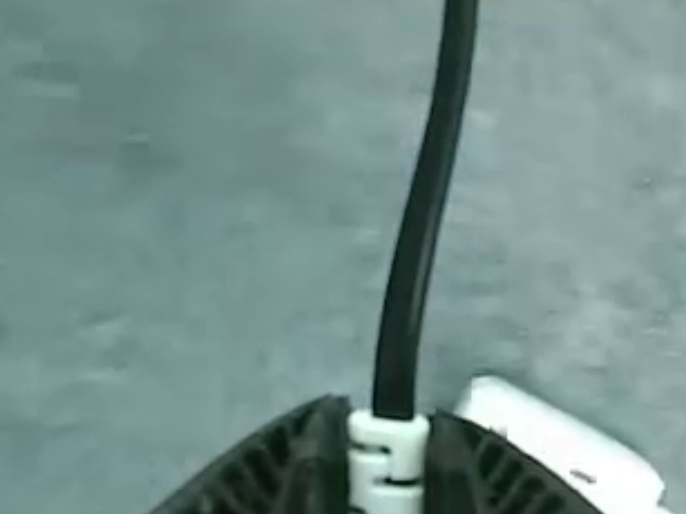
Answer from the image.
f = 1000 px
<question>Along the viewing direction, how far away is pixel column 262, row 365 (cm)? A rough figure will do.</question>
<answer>26 cm</answer>
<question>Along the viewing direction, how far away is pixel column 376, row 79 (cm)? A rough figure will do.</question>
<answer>26 cm</answer>
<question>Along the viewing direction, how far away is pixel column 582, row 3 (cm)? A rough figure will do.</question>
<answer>25 cm</answer>
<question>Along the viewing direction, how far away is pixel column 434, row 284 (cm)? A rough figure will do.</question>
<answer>25 cm</answer>
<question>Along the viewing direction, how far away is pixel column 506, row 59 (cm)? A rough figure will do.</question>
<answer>25 cm</answer>
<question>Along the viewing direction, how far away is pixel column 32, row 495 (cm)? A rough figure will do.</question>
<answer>27 cm</answer>
